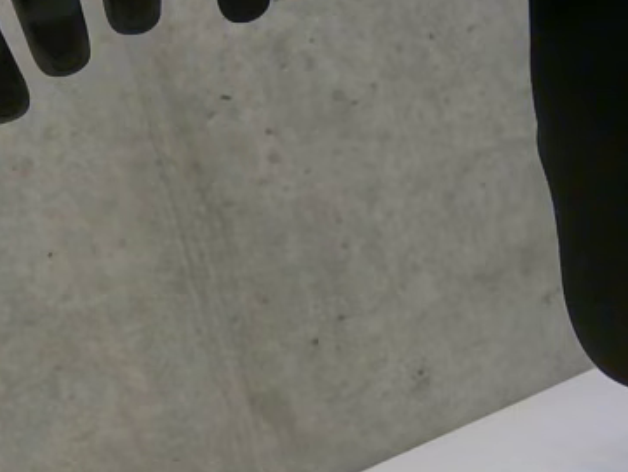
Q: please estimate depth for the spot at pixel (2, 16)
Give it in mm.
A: About 628 mm.
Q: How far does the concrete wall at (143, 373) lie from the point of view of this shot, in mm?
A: About 658 mm.
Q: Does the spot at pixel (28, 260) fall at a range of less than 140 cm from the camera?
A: Yes.
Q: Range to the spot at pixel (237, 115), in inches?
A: About 28.2 in.
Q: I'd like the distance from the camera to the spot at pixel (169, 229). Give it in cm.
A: About 67.9 cm.
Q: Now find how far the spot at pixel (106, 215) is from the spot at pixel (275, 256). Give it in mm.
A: About 179 mm.
